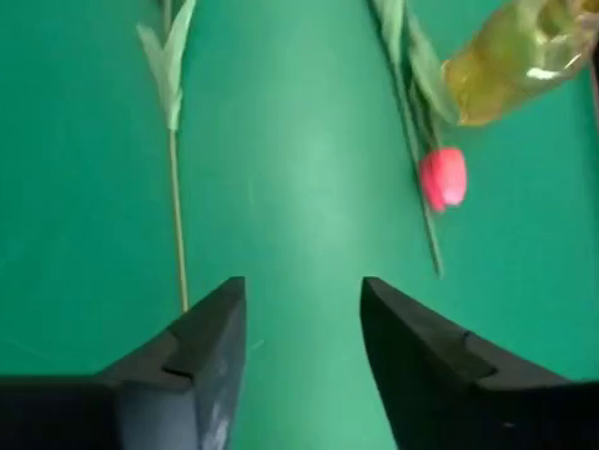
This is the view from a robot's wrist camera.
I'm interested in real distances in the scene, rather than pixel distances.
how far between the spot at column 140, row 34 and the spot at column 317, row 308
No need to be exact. 268 mm
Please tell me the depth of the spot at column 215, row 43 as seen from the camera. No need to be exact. 331 mm
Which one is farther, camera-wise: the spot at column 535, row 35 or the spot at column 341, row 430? the spot at column 341, row 430
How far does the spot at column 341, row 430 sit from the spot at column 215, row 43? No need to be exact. 331 mm
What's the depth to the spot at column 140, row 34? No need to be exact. 325 mm
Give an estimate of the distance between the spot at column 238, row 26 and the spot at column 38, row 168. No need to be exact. 202 mm
